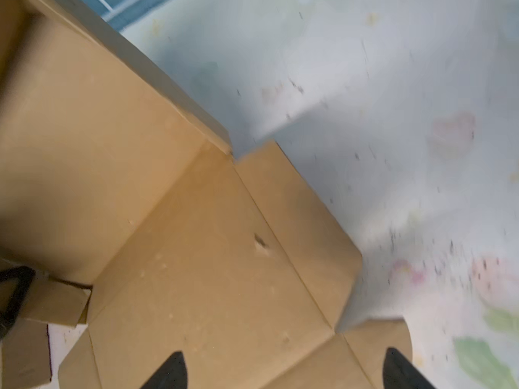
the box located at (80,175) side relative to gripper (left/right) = left
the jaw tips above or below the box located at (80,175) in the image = below
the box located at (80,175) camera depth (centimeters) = 25
